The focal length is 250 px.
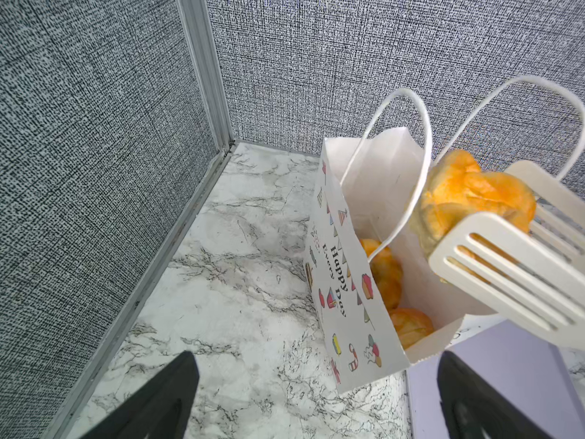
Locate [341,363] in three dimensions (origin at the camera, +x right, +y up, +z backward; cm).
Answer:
(6.2, -16.8, -29.6)

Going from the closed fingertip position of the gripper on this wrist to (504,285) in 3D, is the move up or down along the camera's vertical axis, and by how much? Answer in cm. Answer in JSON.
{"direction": "up", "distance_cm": 1.8}

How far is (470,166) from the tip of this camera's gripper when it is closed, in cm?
14.8

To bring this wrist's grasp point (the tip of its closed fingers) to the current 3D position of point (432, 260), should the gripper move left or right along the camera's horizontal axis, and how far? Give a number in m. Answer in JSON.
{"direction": "right", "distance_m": 0.079}

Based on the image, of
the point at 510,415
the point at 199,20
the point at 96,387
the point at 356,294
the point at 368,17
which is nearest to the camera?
the point at 510,415

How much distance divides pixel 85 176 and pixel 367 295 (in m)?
0.423

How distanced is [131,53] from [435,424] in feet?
2.299

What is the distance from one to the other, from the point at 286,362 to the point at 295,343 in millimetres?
29

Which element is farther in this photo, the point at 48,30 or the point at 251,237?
the point at 251,237

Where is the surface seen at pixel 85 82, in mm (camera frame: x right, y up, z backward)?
(-278, 172, -363)

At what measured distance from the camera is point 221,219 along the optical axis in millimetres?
542

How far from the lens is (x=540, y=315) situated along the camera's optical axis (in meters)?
0.130

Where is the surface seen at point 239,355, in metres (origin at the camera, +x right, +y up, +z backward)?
(-0.081, -0.201, -0.391)

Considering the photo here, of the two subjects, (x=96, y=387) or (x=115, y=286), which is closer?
(x=96, y=387)

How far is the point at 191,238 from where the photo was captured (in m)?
0.514

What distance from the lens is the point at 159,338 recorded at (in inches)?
16.09

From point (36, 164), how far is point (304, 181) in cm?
44.0

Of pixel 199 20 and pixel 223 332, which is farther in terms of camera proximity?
pixel 199 20

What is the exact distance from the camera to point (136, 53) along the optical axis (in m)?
0.428

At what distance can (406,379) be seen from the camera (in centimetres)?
36.3

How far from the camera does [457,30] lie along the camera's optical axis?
429 millimetres

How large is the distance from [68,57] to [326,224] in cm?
37.8

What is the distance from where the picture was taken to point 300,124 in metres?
0.652

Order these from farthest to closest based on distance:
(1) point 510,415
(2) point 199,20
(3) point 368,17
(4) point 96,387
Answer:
(2) point 199,20, (3) point 368,17, (4) point 96,387, (1) point 510,415

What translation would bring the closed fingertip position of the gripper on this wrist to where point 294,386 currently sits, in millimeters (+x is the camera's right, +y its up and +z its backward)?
(-3, -183, -272)

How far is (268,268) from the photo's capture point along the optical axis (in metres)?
0.475

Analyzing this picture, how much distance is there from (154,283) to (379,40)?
23.94 inches
